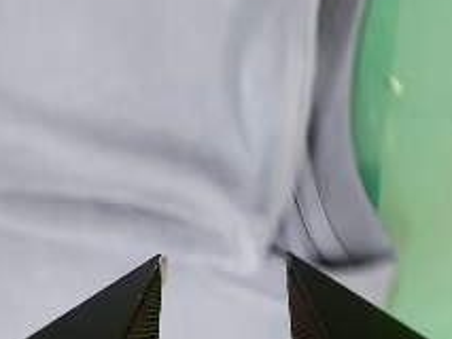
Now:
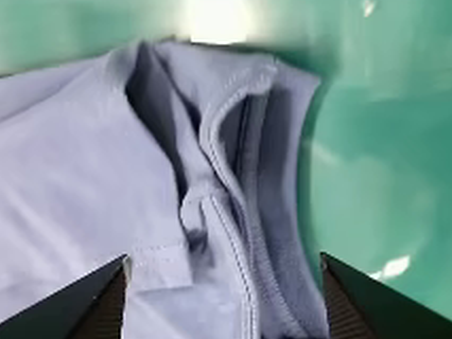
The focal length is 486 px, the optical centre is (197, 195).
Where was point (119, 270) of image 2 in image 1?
on the gripper
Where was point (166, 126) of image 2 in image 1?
moved
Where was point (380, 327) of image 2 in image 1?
on the gripper
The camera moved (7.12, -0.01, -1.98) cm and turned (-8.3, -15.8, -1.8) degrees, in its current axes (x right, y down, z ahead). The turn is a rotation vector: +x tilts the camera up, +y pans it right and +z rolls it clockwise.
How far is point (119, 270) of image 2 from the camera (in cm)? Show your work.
Match in image 1: it moves with the camera, so can't triangulate
Depth by eye ≈ 15.3 cm
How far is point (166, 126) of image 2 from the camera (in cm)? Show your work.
Match in image 1: it moved, so can't triangulate
Depth by eye ≈ 25.4 cm
